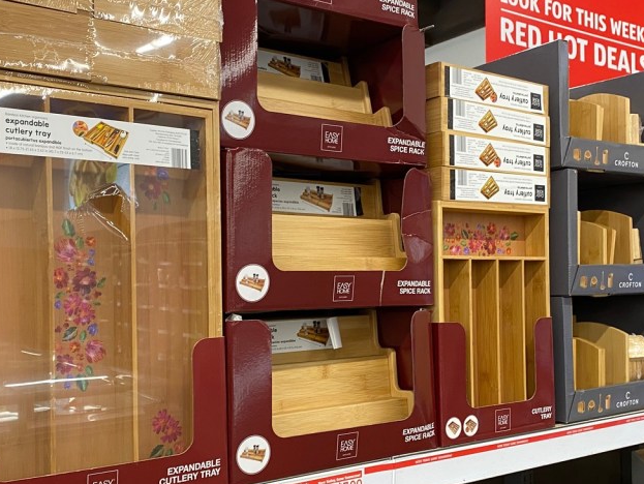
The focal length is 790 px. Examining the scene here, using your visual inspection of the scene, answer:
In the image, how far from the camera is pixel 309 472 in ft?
3.98

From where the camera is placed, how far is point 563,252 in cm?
166

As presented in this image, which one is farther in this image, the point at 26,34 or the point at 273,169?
the point at 273,169

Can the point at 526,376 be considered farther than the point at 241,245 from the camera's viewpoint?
Yes

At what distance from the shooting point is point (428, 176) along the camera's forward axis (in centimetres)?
144

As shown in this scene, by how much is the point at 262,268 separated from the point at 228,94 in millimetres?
264

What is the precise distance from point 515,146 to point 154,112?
2.63 ft

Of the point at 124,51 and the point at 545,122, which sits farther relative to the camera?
the point at 545,122

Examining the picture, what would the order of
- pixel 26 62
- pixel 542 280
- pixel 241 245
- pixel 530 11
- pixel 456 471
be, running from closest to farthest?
pixel 26 62 < pixel 241 245 < pixel 456 471 < pixel 542 280 < pixel 530 11

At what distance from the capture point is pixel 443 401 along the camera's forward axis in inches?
55.2

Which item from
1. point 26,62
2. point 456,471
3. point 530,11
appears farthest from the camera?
point 530,11

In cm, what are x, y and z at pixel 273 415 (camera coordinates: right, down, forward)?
(-8, 29, 128)

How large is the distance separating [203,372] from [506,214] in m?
0.81

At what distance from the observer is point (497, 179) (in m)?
1.56

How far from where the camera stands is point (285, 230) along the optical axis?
1.35 m

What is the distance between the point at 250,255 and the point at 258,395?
0.68 ft

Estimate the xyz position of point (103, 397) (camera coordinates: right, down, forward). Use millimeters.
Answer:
(-300, 214, 1065)

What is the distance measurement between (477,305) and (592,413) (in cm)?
35

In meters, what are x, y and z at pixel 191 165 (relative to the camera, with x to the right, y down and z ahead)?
(-0.19, -0.11, 1.14)

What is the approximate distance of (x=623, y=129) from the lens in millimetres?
1883

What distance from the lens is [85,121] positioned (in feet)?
3.40

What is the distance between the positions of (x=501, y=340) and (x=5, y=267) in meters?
1.04

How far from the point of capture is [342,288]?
1282mm
